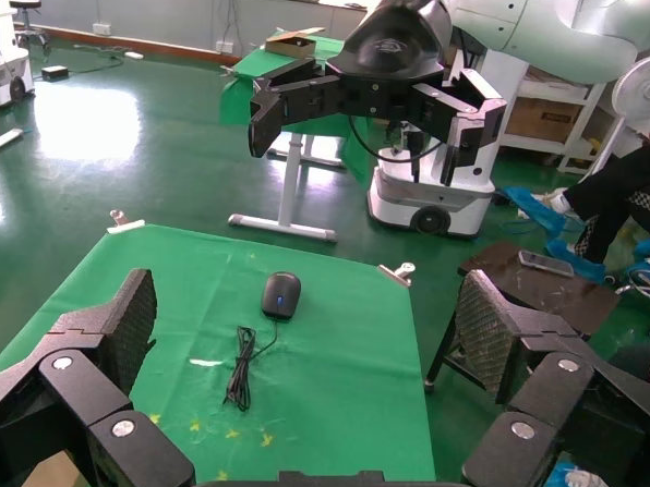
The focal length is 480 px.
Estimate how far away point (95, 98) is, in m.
3.73
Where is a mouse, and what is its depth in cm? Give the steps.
Location: (285, 287)
Opposite edges: (264, 290), (297, 300)
Apparent size = sqrt((297 - 264)^2 + (300 - 290)^2) = 34 px
Physical size: about 5.6 cm
Depth = focal length * physical size / apparent size = 480 * 5.6 / 34 = 79.1 cm
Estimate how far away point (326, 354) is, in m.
0.70
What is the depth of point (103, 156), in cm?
286.9
